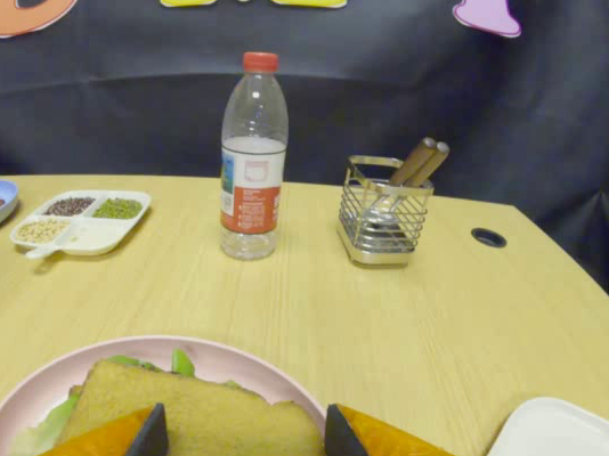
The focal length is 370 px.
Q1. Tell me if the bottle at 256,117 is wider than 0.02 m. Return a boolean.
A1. true

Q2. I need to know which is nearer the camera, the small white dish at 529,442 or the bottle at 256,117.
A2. the small white dish

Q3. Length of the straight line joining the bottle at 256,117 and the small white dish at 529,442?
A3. 37.5 cm

